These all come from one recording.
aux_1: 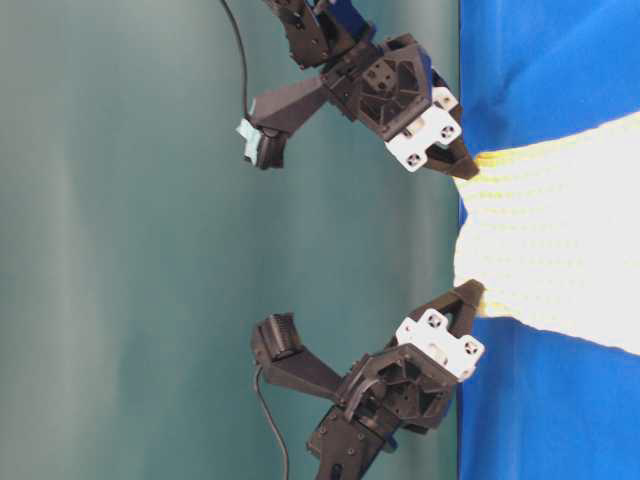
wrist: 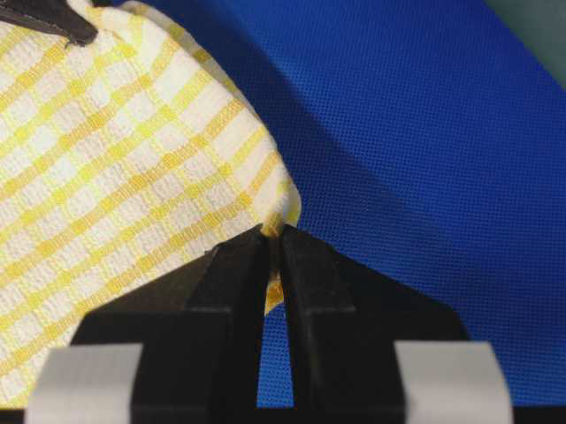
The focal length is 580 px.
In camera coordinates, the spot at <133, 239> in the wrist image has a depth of 193 mm.
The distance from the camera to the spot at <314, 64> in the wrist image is 223 mm.
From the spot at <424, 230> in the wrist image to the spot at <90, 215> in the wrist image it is 117 mm.
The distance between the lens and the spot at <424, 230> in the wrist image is 207 mm.
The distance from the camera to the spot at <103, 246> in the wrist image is 193 mm.
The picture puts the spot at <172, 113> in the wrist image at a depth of 194 mm.
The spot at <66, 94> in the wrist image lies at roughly 198 mm from the camera.
